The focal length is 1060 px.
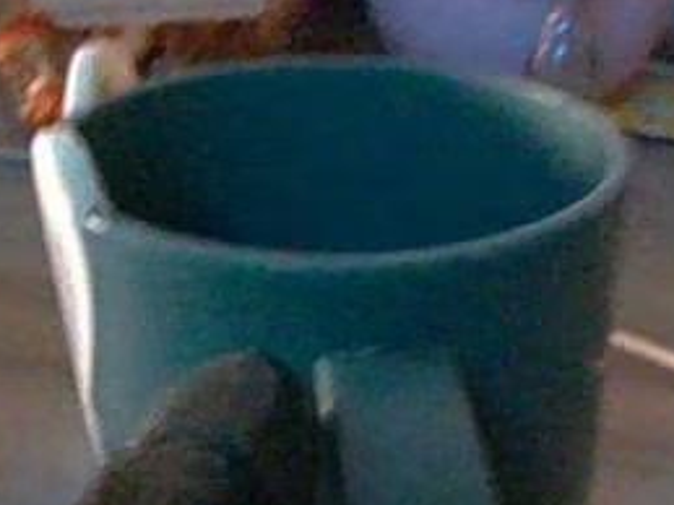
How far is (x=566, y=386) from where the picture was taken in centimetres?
13.2

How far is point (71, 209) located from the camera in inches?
5.27

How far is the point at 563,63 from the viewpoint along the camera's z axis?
1.325ft

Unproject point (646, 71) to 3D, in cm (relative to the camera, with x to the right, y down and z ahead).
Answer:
(13.4, -7.9, 45.2)

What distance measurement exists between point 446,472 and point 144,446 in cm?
3.2

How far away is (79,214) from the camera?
0.132 m

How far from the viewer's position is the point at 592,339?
13.6 cm

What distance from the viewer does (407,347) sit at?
0.391 feet

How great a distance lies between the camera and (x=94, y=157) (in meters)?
0.160

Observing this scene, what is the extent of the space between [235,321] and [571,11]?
30.8 centimetres

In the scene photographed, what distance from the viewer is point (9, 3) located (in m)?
0.438

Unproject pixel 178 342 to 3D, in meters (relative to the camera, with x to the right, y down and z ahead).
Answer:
(-0.018, 0.011, 0.127)

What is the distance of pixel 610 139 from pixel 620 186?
0.059ft

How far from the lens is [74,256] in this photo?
0.437 feet

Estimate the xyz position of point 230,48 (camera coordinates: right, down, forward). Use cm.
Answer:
(-4.2, -8.2, 44.5)
